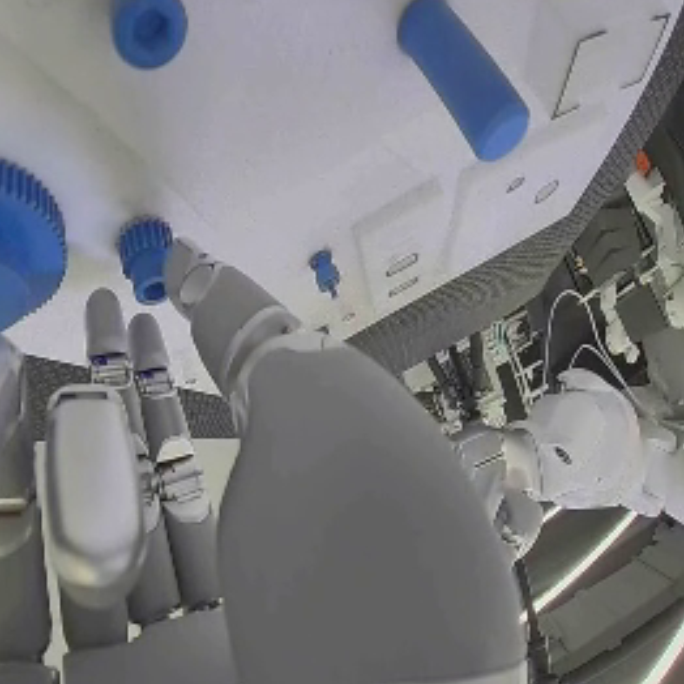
(1) What's the distance to the blue cylinder at (466, 71) from the camera position? Tell me briefly. If something is missing from the image, reply 'skip'.
Solution: The depth of the blue cylinder at (466, 71) is 79 millimeters.
(2) What's the range from the camera to point (338, 95)? Tell me briefly.
Solution: The photo places point (338, 95) at a depth of 110 millimeters.
(3) Is there a small blue peg in this image? Answer yes or no.
Solution: yes
